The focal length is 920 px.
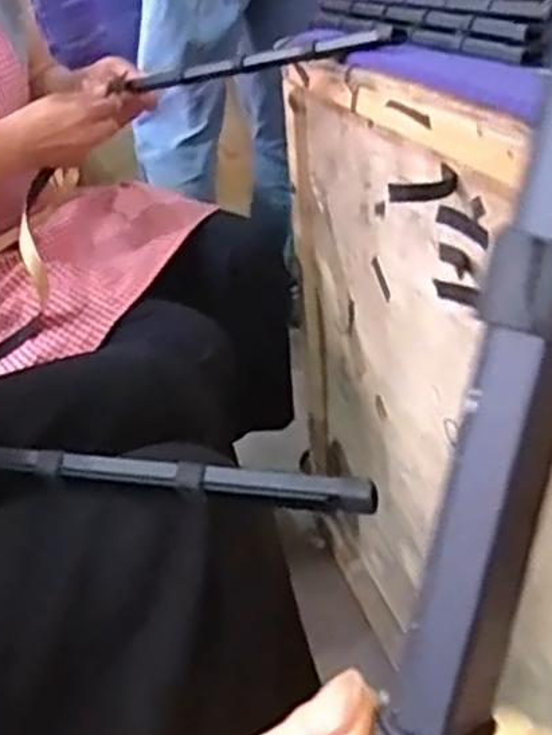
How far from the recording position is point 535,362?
144 mm

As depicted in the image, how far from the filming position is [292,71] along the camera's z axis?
0.999m

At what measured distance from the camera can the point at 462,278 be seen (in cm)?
68.3

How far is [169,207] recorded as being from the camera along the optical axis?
109.8cm

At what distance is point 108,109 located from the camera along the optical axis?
98.0 cm

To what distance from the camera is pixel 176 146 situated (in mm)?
1628

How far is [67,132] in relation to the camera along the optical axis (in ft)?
3.068

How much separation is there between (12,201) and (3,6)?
0.254m

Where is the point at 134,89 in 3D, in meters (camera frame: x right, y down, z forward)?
(-0.158, -0.314, 1.007)

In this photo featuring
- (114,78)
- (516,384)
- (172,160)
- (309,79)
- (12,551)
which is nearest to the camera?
(516,384)

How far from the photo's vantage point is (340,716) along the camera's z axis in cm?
16.2

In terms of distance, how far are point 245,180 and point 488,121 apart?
1.283 meters

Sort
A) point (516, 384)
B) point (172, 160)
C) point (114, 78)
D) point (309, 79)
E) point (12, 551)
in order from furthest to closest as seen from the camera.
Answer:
point (172, 160) → point (114, 78) → point (309, 79) → point (12, 551) → point (516, 384)

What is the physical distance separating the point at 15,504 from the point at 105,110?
0.577 metres

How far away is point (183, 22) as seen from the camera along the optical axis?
5.015 feet

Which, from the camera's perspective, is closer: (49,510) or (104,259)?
(49,510)

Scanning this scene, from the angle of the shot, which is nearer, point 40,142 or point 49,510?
point 49,510

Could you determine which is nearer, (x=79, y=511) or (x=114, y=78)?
(x=79, y=511)

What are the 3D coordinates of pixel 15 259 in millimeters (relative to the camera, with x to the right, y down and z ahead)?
(-283, -117, 980)

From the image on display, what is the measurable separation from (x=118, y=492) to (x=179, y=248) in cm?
54.8

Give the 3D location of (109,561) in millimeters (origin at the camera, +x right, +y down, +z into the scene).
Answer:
(-86, 99, 479)

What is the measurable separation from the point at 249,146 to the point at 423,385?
105.9cm

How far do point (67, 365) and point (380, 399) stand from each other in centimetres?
37.3
